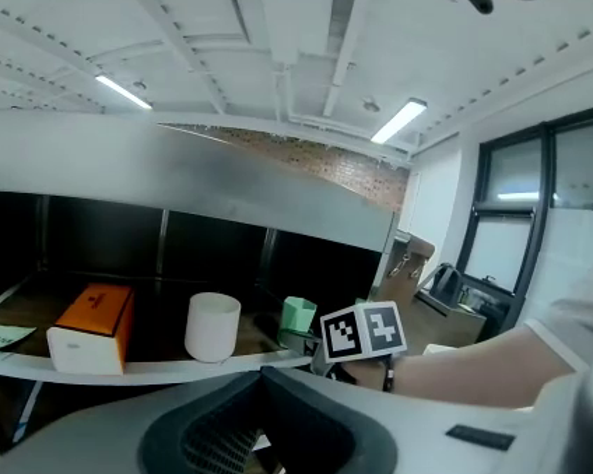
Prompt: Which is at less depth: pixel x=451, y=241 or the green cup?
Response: green cup

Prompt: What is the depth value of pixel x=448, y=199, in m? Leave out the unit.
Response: 2.61

